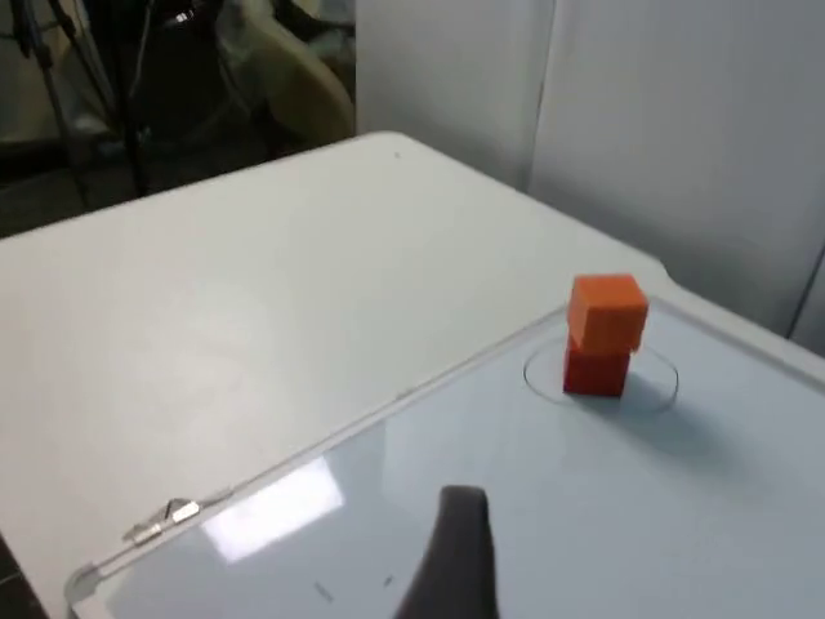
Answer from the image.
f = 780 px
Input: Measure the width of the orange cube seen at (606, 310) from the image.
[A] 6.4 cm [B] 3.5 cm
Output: [A]
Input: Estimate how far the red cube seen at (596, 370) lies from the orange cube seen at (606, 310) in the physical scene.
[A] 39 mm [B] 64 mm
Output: [B]
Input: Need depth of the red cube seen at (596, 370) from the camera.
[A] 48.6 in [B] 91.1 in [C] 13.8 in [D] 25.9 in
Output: [D]
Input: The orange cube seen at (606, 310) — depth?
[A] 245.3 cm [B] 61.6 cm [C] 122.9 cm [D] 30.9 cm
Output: [B]
